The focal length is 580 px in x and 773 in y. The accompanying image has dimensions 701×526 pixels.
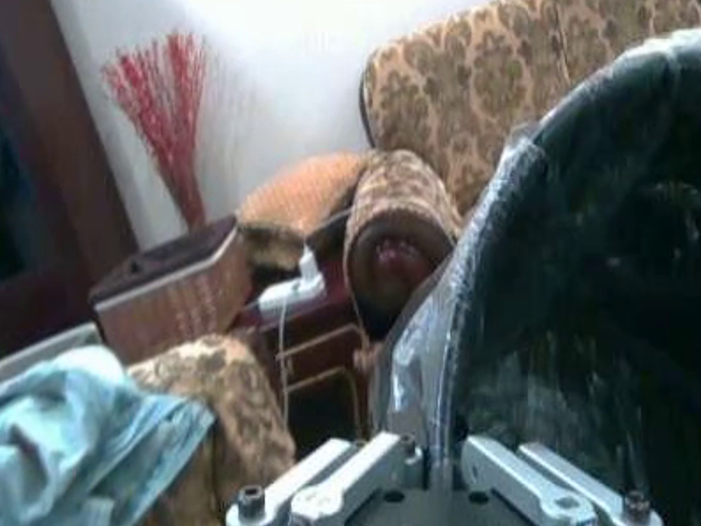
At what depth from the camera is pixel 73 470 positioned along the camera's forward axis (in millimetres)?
994

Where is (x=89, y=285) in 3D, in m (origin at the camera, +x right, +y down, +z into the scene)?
(-1.006, 0.061, 2.304)

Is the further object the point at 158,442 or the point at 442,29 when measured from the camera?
the point at 442,29

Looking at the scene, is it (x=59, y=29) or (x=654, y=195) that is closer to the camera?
(x=654, y=195)

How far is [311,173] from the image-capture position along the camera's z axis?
217.3cm

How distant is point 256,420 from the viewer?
3.853ft

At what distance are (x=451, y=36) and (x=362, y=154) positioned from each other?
1.554 ft

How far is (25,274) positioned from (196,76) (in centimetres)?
87.0

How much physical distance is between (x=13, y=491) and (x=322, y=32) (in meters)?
1.762

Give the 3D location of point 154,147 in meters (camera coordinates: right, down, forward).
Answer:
(-0.768, -0.345, 2.317)

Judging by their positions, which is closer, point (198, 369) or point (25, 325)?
point (198, 369)

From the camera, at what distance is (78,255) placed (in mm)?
2278

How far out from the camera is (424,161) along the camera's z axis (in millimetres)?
2123

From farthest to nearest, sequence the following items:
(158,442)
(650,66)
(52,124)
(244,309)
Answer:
(52,124) > (244,309) > (158,442) > (650,66)

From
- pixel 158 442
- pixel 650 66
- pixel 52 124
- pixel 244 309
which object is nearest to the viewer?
pixel 650 66

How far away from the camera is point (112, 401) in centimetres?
107.2

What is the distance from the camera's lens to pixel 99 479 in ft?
3.386

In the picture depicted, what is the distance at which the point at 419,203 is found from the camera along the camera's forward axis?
1656mm

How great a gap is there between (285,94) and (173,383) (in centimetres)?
145.6

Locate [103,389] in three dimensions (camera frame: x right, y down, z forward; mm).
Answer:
(-445, 170, 1081)

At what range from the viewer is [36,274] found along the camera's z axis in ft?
7.488

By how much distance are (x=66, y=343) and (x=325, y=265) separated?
0.938m

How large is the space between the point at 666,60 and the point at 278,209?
6.124ft
